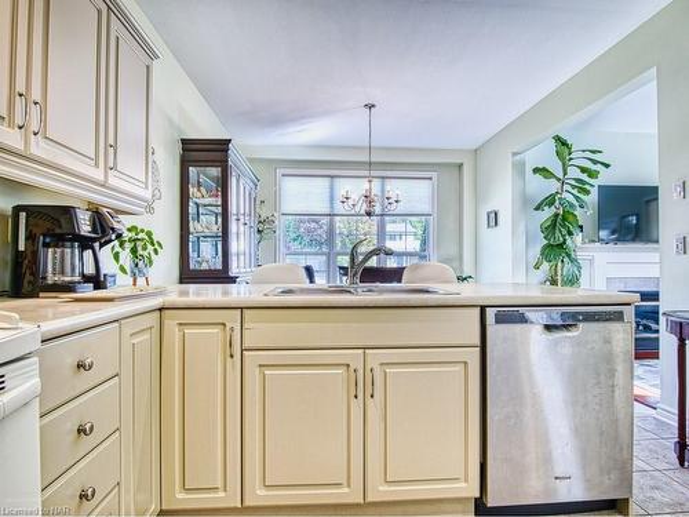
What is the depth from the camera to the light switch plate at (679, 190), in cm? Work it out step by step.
Edges: (680, 179), (679, 199)
Actual size across the view ≈ 13.0 cm
Size in the image = sqrt((680 - 679)^2 + (199 - 179)^2) = 20 px
Focal length ≈ 430 px
Distance = focal length * actual size / size in the image = 430 * 13.0 / 20 = 279.5 cm
